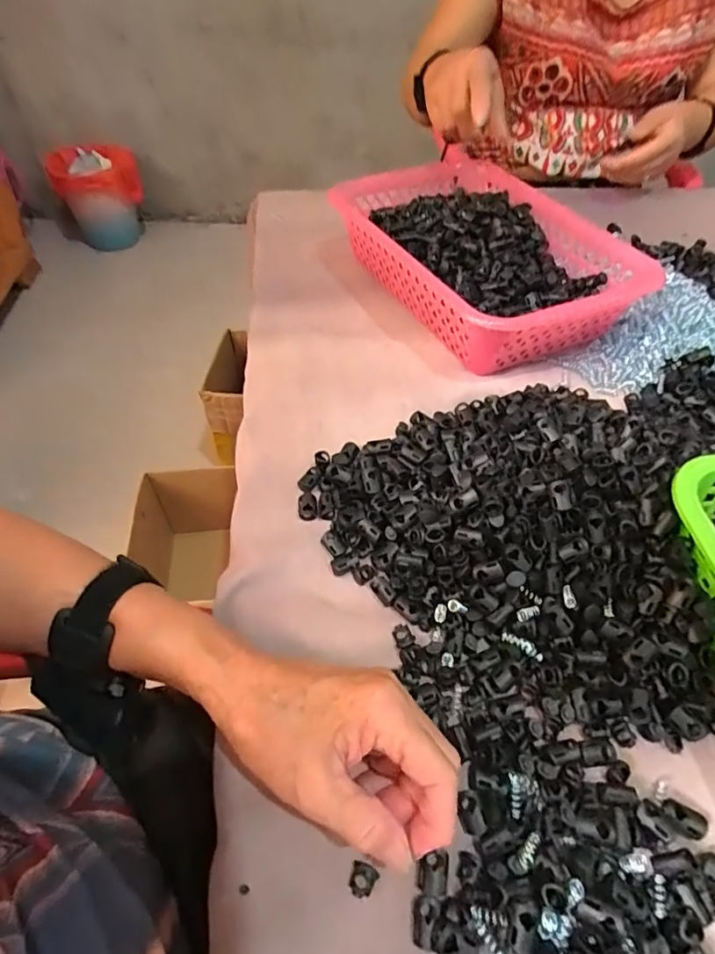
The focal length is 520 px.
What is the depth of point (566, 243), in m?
0.507
